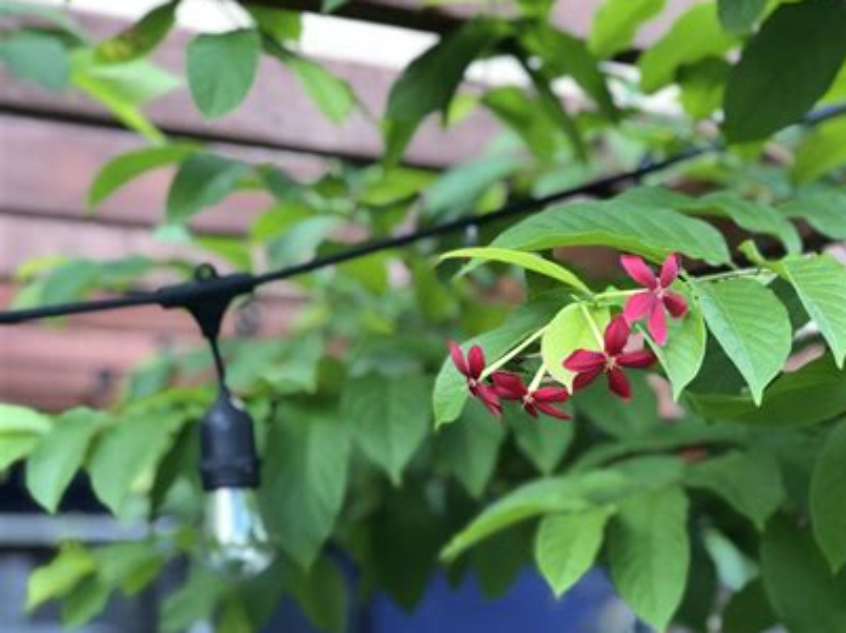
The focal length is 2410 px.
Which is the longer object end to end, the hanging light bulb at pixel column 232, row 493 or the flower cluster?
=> hanging light bulb
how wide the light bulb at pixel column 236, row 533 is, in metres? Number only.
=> 0.04
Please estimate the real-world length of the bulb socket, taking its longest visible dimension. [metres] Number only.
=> 0.06
